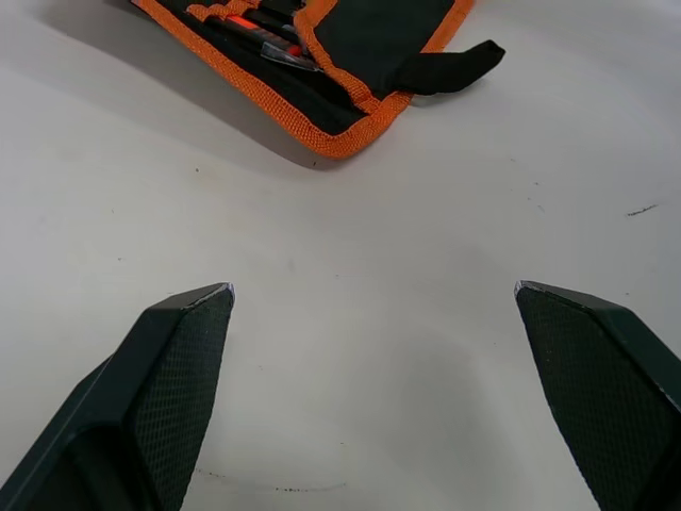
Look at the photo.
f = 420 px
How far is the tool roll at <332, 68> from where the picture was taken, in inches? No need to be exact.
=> 7
